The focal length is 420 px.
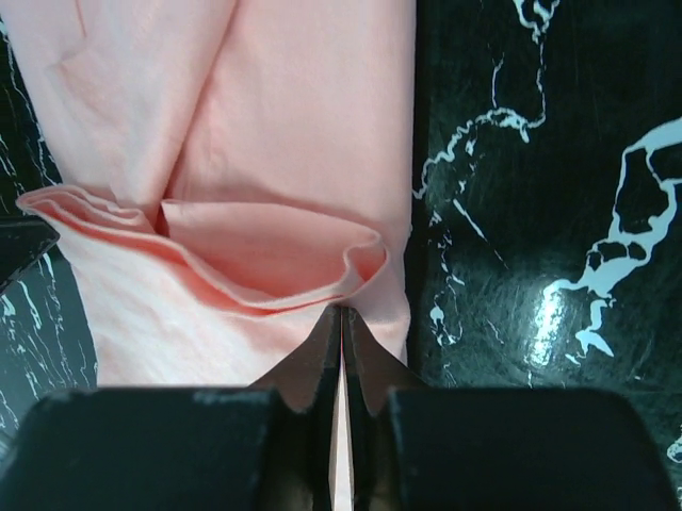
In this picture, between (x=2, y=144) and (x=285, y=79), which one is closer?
(x=285, y=79)

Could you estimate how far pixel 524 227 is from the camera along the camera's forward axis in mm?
144

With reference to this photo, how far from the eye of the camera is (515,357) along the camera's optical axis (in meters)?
0.165

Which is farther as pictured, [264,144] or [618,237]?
[264,144]

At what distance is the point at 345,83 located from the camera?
14.7 cm

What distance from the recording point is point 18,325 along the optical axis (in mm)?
415

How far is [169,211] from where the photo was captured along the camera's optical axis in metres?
0.193

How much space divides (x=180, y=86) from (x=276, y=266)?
0.271 ft

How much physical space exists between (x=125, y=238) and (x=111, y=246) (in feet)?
0.049

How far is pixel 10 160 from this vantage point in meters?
0.295

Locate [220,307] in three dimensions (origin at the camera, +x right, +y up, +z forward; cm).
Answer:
(-6.0, -2.2, 19.9)

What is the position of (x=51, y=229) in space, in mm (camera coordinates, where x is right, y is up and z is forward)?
(-156, 16, 220)

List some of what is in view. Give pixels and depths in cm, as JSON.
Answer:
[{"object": "shirt", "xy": [288, 138], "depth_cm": 16.5}]

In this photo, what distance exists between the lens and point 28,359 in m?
0.440

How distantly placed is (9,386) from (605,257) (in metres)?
0.649

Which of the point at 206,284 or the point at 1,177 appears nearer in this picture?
the point at 206,284

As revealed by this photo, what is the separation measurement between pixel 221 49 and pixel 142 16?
0.104 ft

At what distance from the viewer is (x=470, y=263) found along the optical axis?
159 mm
